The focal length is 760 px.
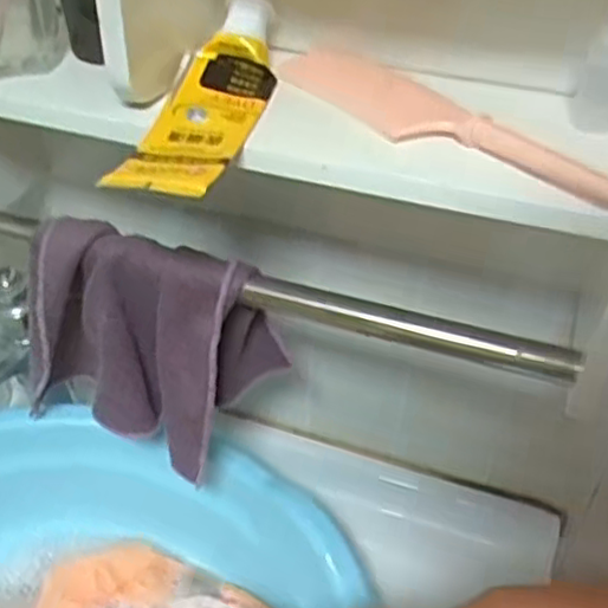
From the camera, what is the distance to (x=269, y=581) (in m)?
0.54

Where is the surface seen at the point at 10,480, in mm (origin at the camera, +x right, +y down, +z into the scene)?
(-217, 131, 552)

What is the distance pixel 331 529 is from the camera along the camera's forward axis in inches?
20.24

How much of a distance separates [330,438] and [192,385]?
8.29 inches

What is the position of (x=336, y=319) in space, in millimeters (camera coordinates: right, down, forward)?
(18, 9, 418)

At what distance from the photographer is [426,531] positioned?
608mm

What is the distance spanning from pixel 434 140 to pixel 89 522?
404 mm

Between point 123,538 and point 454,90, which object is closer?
point 454,90

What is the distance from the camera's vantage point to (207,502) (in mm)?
563

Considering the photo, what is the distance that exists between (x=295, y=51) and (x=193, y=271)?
13.6 centimetres

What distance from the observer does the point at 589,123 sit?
0.41 metres

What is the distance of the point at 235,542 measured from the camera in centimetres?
55.9

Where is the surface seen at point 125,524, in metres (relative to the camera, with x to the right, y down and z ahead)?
(-0.139, 0.172, 0.584)

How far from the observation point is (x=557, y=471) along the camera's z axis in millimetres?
566

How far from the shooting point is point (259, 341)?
1.564 ft

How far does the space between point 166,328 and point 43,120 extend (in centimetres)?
13.2

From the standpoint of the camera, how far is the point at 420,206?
1.114ft

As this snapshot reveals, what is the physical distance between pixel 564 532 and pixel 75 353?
1.317ft

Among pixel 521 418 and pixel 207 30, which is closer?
pixel 207 30

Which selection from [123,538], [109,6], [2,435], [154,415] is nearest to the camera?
[109,6]

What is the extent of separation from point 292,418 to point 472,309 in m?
0.19

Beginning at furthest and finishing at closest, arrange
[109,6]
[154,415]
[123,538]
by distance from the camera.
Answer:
[123,538], [154,415], [109,6]

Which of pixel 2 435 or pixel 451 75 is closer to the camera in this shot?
pixel 451 75
